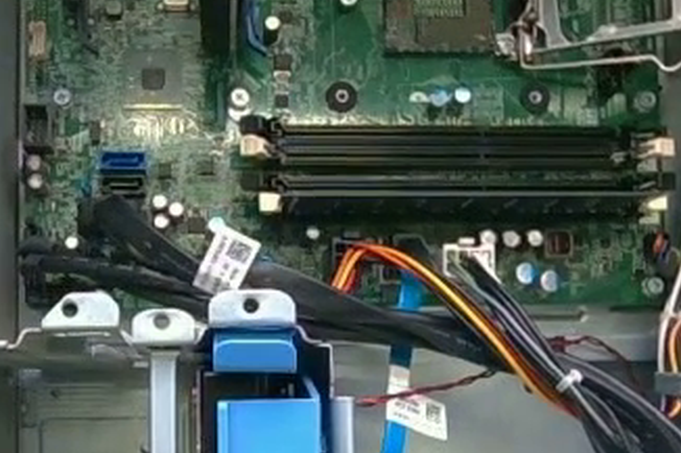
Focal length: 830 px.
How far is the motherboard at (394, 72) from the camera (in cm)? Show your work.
True span ≈ 24.2 cm
Edge pixels: (24, 72), (656, 72)
Apparent span = 656 − 24 = 632 px
Depth = focal length × true span ÷ apparent span = 830 × 24.2 ÷ 632 = 31.8 cm
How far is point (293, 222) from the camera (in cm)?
30.6
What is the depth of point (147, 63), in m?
0.311
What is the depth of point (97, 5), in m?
0.311
